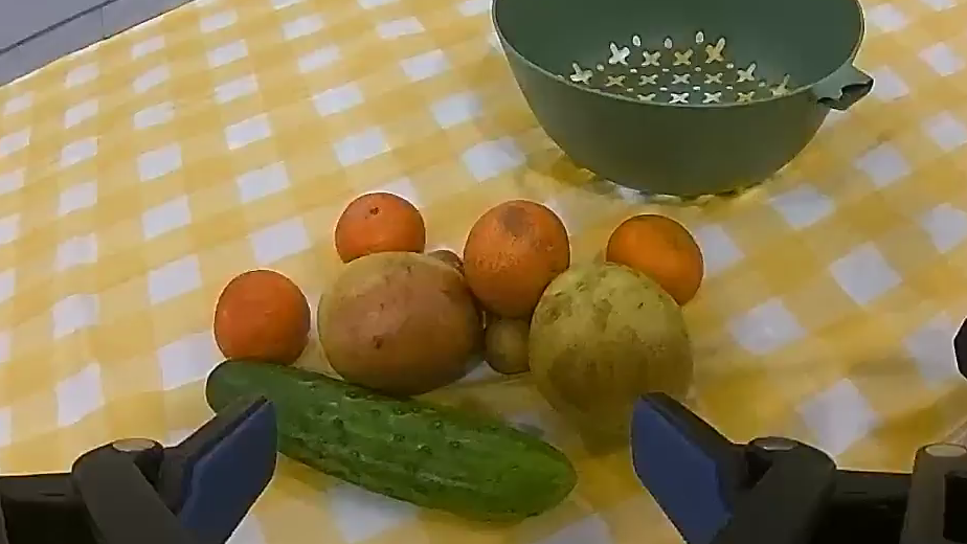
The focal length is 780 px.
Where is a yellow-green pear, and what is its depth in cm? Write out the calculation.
Pixel: (609, 336)
Endpoints: (544, 398), (670, 295)
Size in the image = sqrt((670 - 544)**2 + (398 - 295)**2) = 163 px
True size ~ 6.0 cm
Distance from the camera = focal length * true size / size in the image = 780 * 6.0 / 163 = 28.7 cm
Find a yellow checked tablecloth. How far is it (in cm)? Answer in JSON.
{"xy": [31, 195], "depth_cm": 48.6}
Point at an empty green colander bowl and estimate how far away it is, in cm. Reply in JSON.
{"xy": [680, 27], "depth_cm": 47.5}
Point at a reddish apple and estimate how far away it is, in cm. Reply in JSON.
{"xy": [400, 322], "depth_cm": 30.2}
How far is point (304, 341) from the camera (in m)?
0.35
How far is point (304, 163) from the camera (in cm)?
45.9
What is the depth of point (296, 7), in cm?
60.1
